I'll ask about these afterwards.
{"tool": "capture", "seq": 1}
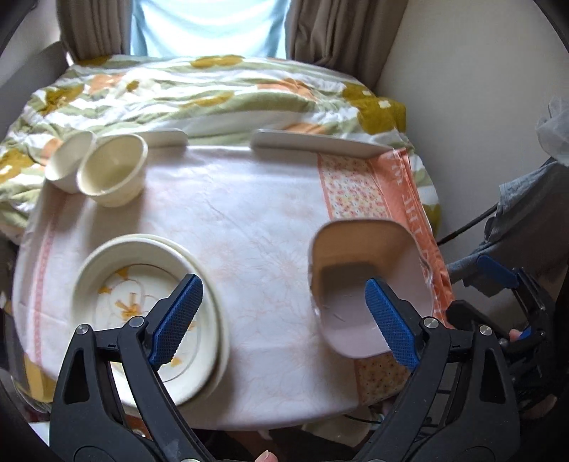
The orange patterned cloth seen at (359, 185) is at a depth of 37.4 centimeters.
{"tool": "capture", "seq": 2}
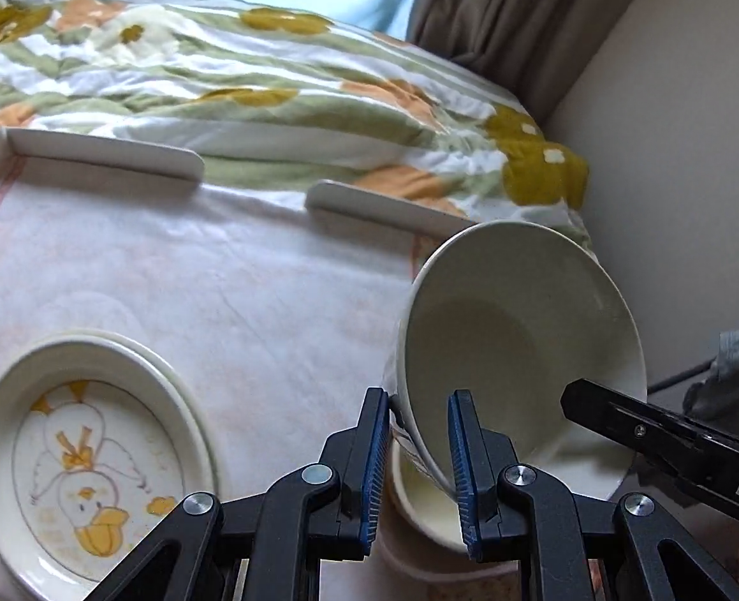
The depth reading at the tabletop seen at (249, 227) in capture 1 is 29.1 centimeters.
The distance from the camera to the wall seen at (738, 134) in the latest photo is 53.8 centimeters.
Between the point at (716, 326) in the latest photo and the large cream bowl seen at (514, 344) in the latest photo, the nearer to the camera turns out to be the large cream bowl seen at (514, 344) in the latest photo.
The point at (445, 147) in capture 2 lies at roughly 82.1 centimeters from the camera.
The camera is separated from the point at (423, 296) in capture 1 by 20.4 centimeters.
